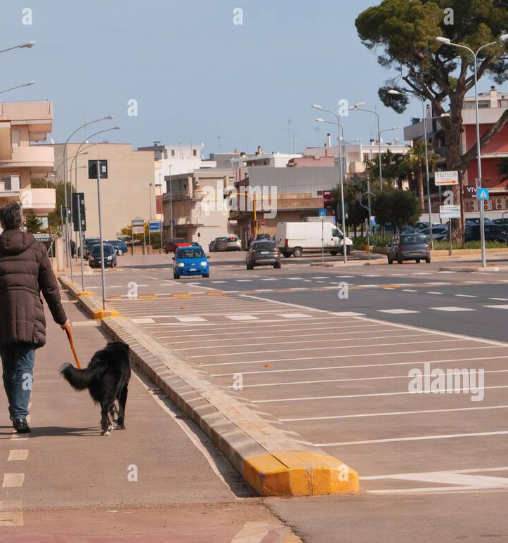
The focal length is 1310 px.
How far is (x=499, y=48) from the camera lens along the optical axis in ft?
242

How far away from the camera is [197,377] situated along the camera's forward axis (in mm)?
15021

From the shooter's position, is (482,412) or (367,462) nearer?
(367,462)

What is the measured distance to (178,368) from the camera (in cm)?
1605

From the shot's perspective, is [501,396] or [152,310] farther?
[152,310]

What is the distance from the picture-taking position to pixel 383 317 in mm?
25961

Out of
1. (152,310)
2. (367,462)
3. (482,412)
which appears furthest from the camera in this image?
(152,310)

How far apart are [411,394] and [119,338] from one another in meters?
8.00

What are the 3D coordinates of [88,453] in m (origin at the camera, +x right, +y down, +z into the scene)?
(-1.32, 1.46, 10.49)

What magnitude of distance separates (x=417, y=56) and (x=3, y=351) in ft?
224

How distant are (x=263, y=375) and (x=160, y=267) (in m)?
63.7

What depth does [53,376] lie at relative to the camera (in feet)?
56.2

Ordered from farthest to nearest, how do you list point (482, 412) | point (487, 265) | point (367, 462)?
point (487, 265), point (482, 412), point (367, 462)

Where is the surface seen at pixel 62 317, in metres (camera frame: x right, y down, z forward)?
(-1.65, 0.40, 11.29)

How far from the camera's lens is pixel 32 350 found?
1154 cm

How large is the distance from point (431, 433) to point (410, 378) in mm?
4039

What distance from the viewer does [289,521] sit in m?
7.64

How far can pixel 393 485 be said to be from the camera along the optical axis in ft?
29.1

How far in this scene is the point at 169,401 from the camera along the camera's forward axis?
14.1 meters

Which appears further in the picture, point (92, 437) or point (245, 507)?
point (92, 437)

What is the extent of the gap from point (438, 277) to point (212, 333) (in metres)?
22.6

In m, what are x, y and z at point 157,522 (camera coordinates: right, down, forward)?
(-0.58, 1.49, 7.78)

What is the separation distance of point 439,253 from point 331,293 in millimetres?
37264
